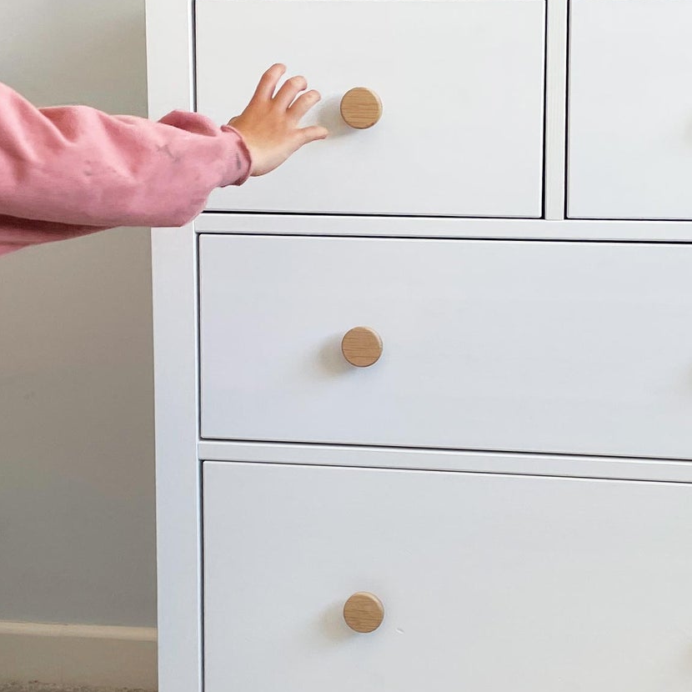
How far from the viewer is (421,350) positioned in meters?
1.14

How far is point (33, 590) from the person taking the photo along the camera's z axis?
66.9 inches

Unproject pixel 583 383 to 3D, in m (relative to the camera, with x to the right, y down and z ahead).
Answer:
(0.22, 0.03, 1.13)

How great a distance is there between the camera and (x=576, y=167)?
3.61 feet

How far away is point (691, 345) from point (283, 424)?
1.26ft

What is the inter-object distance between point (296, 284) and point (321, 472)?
182 millimetres

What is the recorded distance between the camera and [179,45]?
1.11 meters

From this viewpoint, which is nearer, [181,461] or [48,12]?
[181,461]

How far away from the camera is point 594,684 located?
1.18 m

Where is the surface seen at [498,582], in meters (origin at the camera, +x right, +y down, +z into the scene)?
(0.14, 0.22, 1.17)

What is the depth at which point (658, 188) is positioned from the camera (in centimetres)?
110

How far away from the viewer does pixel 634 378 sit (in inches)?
44.3

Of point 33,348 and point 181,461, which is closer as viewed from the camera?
point 181,461

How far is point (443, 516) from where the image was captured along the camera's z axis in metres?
1.16

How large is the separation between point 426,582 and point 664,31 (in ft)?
1.81

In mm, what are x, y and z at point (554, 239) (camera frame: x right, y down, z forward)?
(190, -97, 1113)

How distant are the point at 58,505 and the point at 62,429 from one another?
11 centimetres

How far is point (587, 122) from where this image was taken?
1093mm

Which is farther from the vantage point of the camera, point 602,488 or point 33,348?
point 33,348

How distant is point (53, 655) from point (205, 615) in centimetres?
58

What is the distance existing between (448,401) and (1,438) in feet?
2.55
